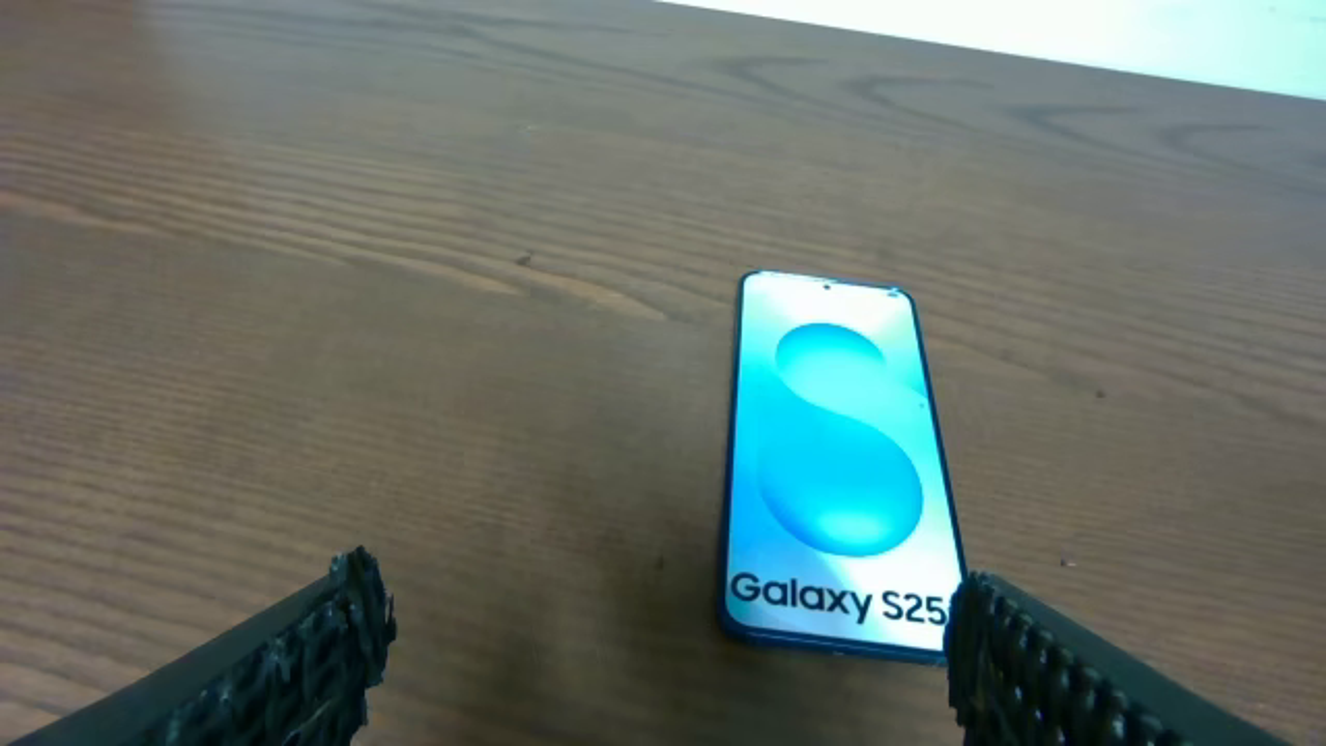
Teleop here, how wide is the phone so I can set the jaws in millimetres? Number only.
74
Depth of the phone from the viewer in millimetres? Number only.
200
